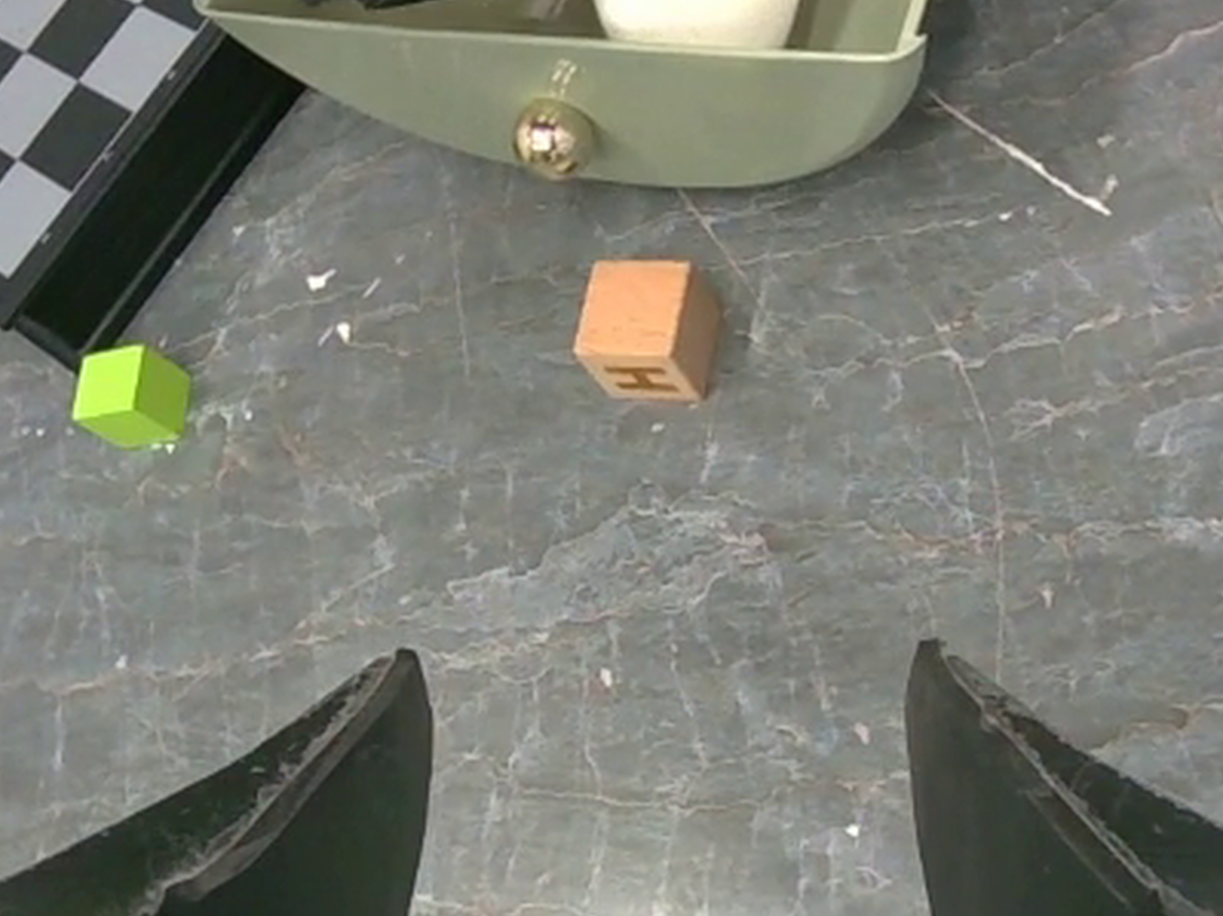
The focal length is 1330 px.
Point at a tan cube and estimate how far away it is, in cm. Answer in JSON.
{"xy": [654, 314], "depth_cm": 36.3}
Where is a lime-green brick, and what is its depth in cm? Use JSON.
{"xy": [130, 393], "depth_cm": 42.7}
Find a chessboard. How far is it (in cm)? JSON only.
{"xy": [32, 117], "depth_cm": 47.1}
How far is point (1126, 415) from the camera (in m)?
0.341
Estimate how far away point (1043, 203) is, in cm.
36.9
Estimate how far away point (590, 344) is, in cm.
36.8
